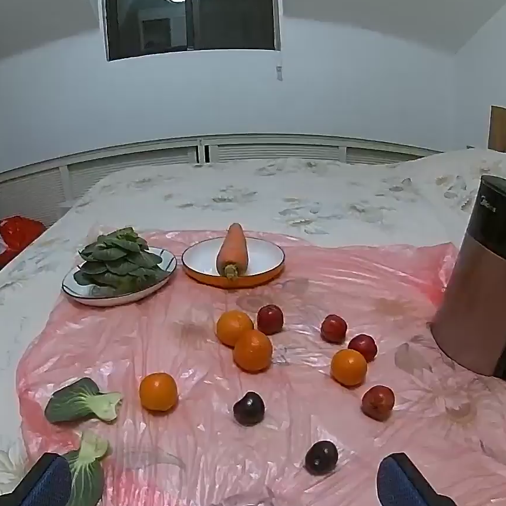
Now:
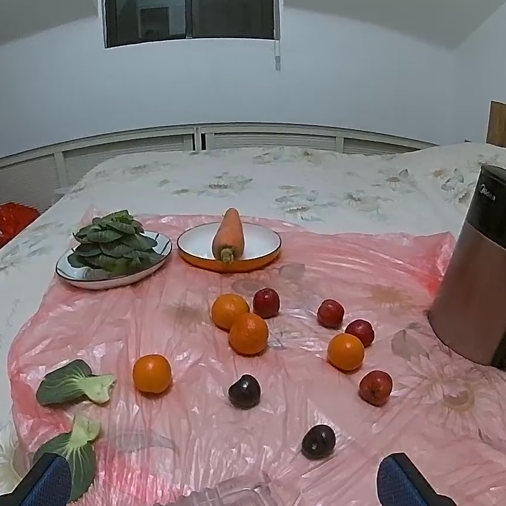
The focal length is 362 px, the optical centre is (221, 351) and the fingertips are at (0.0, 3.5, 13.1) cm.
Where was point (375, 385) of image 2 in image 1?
[377, 400]
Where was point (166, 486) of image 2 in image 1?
[173, 501]
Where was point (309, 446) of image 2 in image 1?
[312, 462]
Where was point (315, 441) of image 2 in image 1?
[318, 457]
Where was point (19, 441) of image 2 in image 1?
[29, 457]
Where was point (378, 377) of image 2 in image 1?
[380, 392]
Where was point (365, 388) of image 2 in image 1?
[368, 403]
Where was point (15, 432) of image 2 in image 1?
[25, 449]
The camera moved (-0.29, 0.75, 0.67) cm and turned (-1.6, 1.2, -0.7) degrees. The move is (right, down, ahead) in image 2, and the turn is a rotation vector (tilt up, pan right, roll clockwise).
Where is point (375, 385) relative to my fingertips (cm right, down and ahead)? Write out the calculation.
Match in image 1: (377, 400)
Lens distortion: too large to triangulate
Depth by eye: about 31.7 cm
Right of the camera: about 14.4 cm
Down from the camera: about 3.2 cm
Offset = (right, down, depth) - fingertips = (14.4, 3.2, 31.7) - (0.0, 3.5, 13.1) = (14.4, -0.3, 18.6) cm
If I closed now, would that point be between the fingertips? no
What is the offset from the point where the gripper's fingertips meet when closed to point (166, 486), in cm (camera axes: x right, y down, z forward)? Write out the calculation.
Match in image 1: (173, 501)
Lens distortion: too large to triangulate
Depth by eye: about 26.9 cm
Right of the camera: about -4.4 cm
Down from the camera: about 10.6 cm
Offset = (right, down, depth) - fingertips = (-4.4, 10.6, 26.9) - (0.0, 3.5, 13.1) = (-4.4, 7.1, 13.8) cm
If I closed now, would that point be between the fingertips? no
